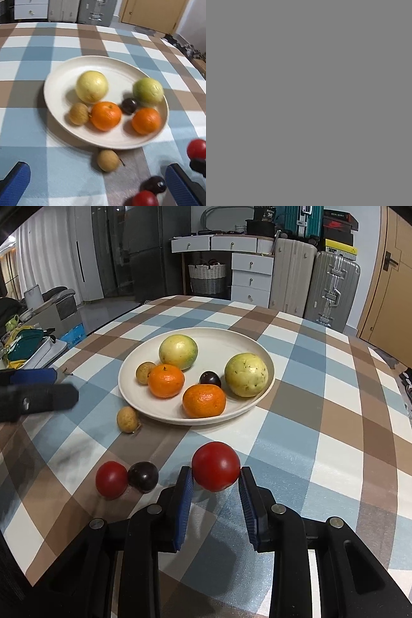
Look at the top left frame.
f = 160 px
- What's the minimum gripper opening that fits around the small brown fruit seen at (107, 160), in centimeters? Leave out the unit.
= 2.5
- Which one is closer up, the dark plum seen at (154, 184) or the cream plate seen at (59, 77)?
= dark plum
